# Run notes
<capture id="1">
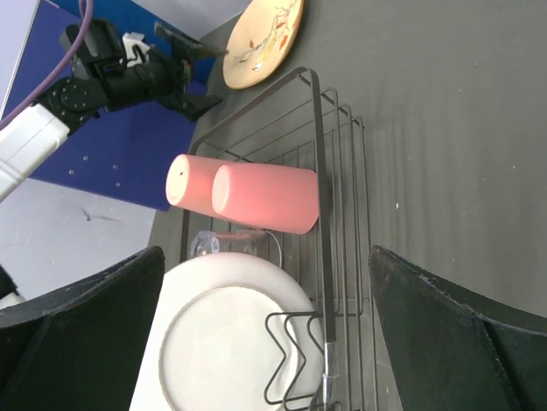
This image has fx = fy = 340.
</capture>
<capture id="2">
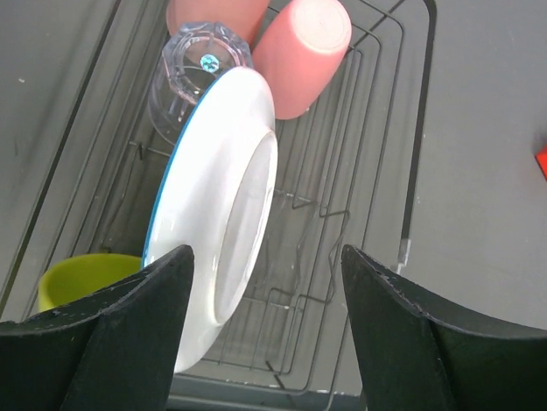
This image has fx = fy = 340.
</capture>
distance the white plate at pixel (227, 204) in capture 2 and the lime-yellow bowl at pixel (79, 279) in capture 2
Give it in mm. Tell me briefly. About 152 millimetres, straight-line.
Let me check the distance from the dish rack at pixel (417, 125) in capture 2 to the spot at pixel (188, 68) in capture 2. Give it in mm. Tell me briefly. Best guess: 319 millimetres.
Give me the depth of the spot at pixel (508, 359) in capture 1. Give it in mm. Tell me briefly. 62 millimetres from the camera.
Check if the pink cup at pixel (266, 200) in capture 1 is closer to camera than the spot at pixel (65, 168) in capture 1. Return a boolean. True
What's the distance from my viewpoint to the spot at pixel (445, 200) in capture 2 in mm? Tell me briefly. 448 millimetres.
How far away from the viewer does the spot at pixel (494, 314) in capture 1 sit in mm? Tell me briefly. It's 78 millimetres away.
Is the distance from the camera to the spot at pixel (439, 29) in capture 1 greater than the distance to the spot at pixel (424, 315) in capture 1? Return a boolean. True
